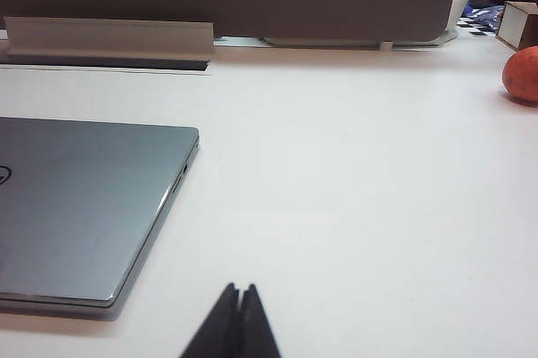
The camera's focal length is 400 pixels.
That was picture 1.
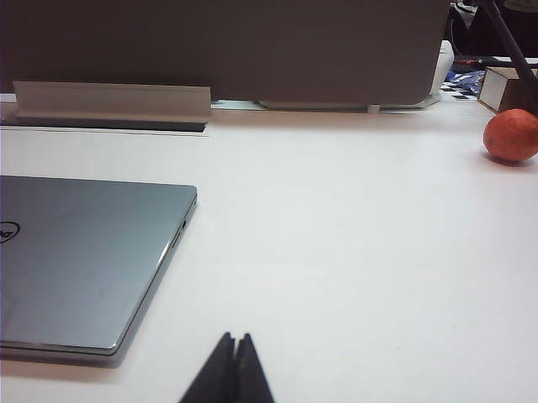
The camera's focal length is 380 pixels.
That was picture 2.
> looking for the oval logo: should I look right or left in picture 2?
Left
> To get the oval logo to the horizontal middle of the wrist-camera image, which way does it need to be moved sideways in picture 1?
Right
